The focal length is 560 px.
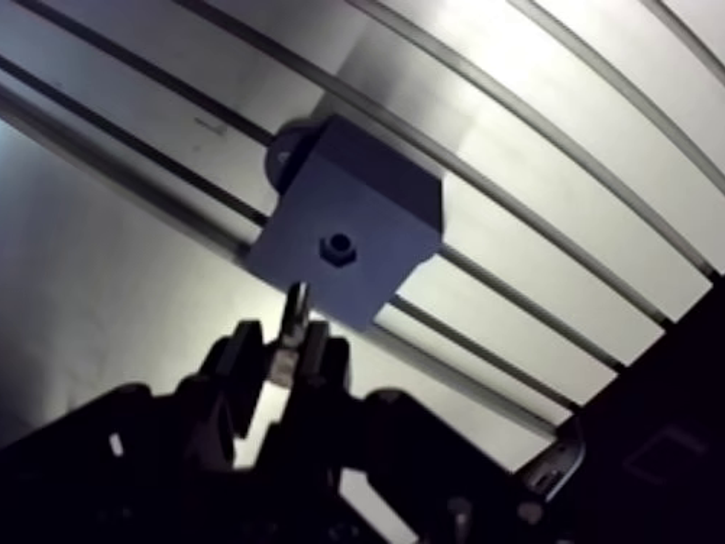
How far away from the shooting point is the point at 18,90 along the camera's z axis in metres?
0.321

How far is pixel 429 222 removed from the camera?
0.265 meters

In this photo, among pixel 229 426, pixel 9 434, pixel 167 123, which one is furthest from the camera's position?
pixel 9 434

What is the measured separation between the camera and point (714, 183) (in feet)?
0.983

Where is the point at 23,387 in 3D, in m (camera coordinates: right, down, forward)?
(-0.330, 0.109, 0.458)

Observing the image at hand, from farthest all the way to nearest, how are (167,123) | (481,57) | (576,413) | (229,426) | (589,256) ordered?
1. (576,413)
2. (589,256)
3. (167,123)
4. (481,57)
5. (229,426)

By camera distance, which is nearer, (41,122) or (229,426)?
(229,426)

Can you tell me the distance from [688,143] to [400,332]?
23.1cm

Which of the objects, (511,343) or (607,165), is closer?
(607,165)

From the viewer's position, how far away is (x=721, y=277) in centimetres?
33.4

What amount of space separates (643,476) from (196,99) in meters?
2.077

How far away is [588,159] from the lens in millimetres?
313

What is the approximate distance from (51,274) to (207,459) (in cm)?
34.0

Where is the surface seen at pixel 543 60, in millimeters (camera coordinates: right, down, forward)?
(98, -117, 278)

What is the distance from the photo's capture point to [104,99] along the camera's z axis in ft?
1.044

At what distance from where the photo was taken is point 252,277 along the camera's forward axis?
358 mm

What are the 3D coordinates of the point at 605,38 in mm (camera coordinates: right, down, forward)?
(132, -130, 265)

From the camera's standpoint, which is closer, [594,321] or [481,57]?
[481,57]

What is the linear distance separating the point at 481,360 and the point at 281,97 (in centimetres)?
22.6

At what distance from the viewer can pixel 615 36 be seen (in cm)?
26.4

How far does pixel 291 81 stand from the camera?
0.990ft

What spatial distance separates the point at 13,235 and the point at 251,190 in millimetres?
204

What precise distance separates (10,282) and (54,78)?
0.590ft
